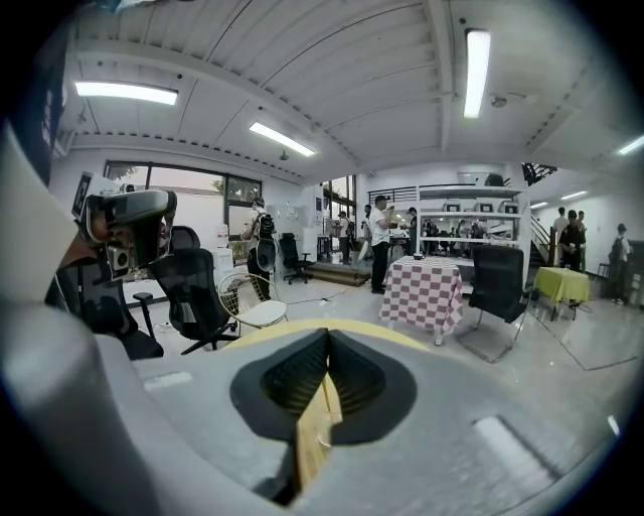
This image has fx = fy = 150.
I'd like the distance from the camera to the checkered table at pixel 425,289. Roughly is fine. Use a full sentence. From the look of it, the checkered table at pixel 425,289 is 1.2m from the camera.
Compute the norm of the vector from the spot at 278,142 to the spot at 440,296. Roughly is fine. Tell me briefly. Straight-line distance, the spot at 278,142 to the spot at 440,296: 3.7m.
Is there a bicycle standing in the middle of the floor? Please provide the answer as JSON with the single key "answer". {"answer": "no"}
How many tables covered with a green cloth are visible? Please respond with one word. One
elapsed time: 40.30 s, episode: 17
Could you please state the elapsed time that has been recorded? The recorded elapsed time is 40.30 s.
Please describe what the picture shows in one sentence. The picture shows a wide-angle view from behind a gripper with dark ribbed jaws, looking out over a bright room with chairs, cloth-covered tables, white shelves and several people standing in the background.
